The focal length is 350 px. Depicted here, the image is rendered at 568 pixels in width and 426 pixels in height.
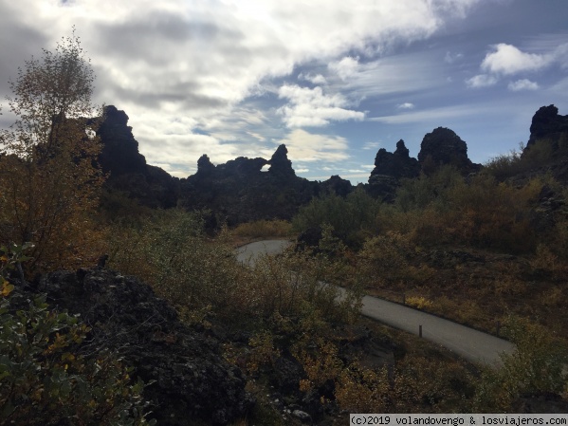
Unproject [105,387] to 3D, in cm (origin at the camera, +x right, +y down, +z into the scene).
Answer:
(-158, 155, 312)

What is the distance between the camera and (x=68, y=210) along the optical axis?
8.09 m

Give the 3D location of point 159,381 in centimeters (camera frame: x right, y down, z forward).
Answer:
(-197, 268, 557)

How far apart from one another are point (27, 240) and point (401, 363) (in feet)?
35.5

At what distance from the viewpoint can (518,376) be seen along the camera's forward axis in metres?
7.67

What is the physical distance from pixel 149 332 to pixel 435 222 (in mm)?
24697

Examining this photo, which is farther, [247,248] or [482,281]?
[247,248]

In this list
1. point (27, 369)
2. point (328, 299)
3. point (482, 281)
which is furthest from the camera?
point (482, 281)

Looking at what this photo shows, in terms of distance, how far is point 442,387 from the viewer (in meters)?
9.91

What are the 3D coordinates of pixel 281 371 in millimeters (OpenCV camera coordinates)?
(-74, 4145, 9187)

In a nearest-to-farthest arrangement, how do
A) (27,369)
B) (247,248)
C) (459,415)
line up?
(27,369) < (459,415) < (247,248)

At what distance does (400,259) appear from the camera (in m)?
22.3

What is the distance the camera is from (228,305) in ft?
39.8

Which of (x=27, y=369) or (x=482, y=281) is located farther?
(x=482, y=281)

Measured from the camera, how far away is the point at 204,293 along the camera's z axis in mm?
11551

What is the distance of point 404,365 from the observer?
11.1 meters

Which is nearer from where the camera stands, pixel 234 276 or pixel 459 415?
pixel 459 415

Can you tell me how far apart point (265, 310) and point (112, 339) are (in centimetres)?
871

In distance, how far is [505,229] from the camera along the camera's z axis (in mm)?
24301

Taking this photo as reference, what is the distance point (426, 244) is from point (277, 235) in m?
19.2

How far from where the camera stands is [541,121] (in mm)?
62595

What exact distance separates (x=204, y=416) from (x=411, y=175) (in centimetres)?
7211

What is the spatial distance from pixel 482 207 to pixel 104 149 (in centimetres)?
4855
